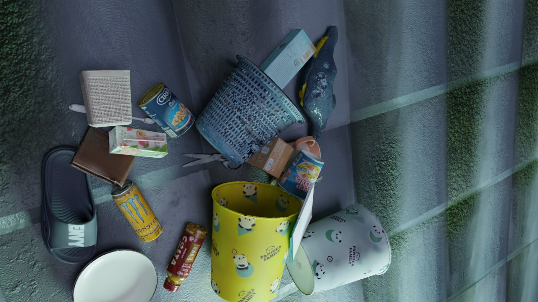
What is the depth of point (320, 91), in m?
1.048
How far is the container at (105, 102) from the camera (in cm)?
79.8
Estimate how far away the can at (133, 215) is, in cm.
90.4
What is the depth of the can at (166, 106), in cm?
88.2
